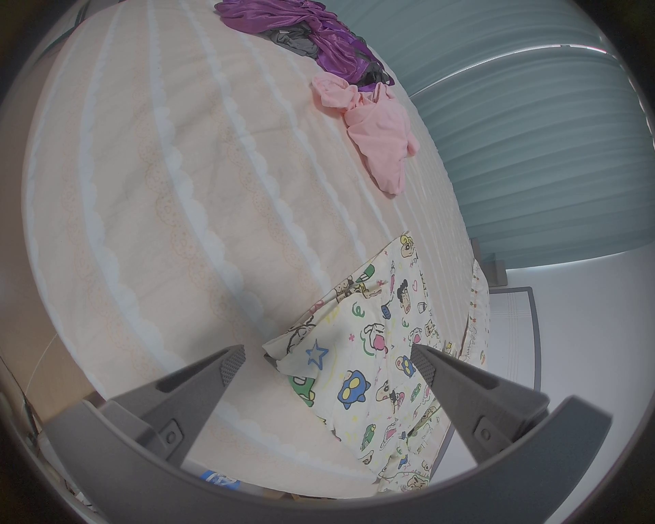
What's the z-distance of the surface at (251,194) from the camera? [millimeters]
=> 153 millimeters
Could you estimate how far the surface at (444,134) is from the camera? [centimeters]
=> 96.8 centimeters
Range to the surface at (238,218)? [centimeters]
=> 14.3 centimeters
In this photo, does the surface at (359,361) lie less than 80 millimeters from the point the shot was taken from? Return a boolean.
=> False
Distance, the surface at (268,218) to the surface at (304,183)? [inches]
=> 2.6 inches
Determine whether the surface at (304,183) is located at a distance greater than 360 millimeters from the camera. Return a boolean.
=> False
